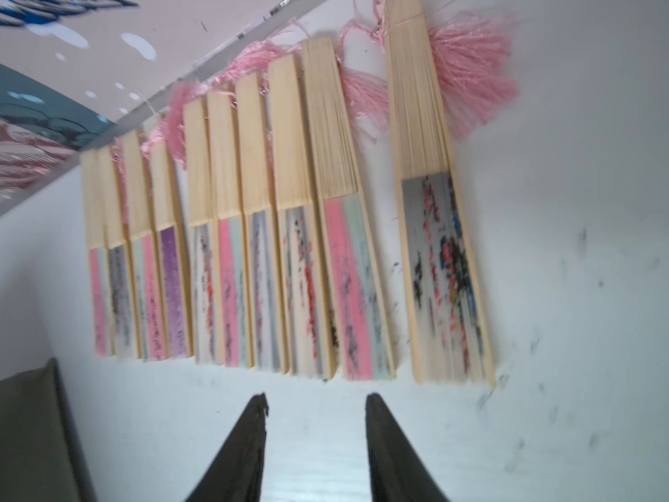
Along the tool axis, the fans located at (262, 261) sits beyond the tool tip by 11.2 cm.
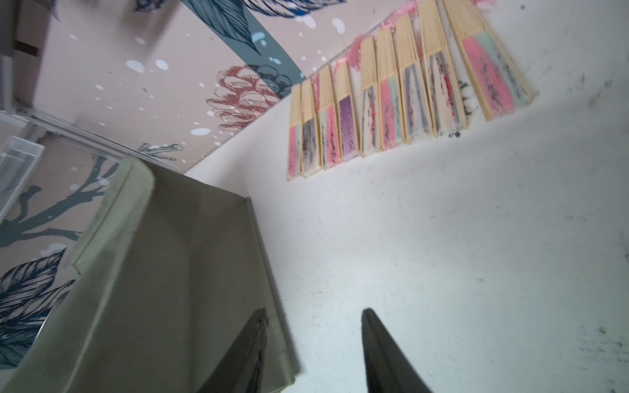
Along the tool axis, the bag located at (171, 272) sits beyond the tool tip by 13.8 cm.
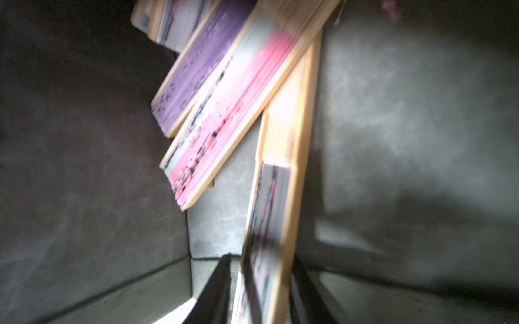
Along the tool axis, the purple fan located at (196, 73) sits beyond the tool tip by 5.9 cm.
